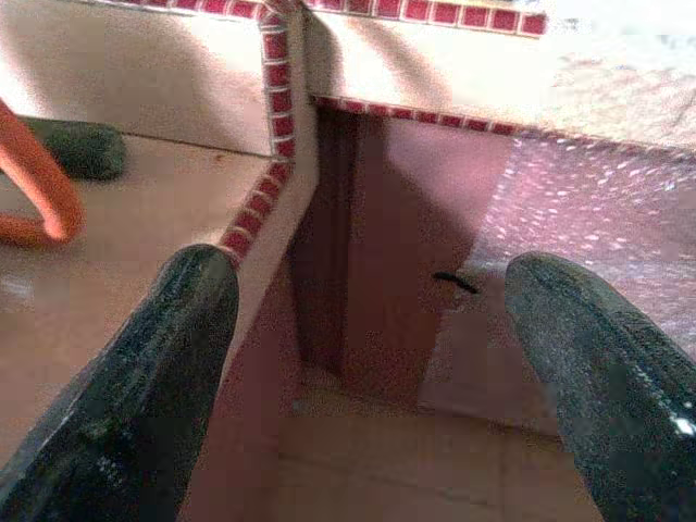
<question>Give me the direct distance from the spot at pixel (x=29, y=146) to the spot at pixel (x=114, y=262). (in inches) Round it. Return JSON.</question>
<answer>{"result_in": 4}</answer>
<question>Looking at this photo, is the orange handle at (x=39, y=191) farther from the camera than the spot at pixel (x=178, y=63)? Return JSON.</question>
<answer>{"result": false}</answer>
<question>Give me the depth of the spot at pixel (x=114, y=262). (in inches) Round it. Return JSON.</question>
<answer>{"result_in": 10}</answer>
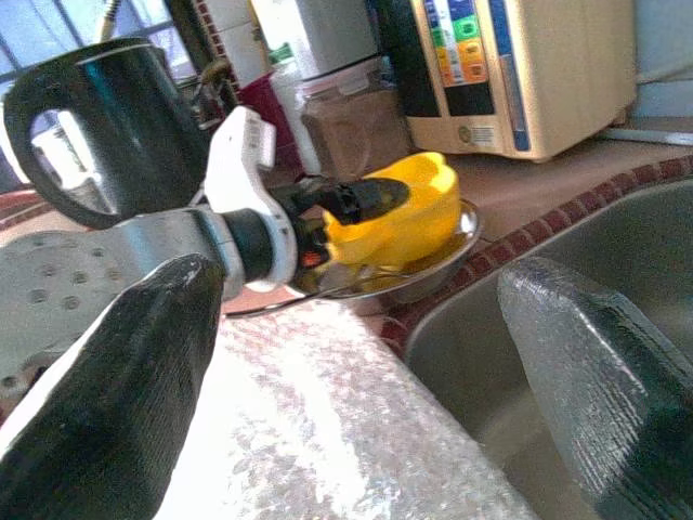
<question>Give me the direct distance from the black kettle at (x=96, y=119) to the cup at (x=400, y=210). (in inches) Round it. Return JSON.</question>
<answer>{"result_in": 15}</answer>
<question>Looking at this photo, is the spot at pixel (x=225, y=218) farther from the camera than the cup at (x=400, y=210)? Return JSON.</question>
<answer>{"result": false}</answer>
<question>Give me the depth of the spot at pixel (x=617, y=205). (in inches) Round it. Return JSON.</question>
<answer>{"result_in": 14}</answer>
